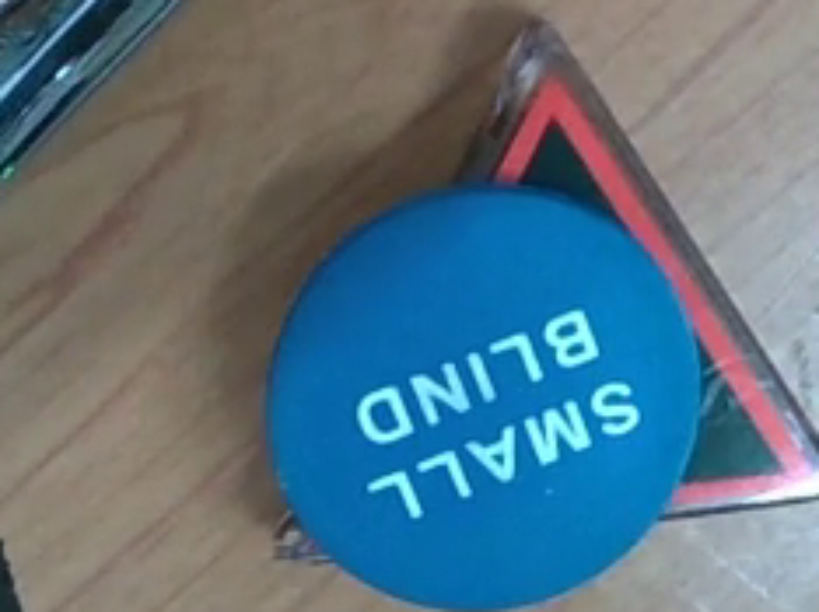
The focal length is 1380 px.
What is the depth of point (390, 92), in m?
0.158
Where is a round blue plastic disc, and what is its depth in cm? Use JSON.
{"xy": [484, 365], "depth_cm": 14.9}
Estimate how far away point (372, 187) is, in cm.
15.9
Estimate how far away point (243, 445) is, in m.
0.161
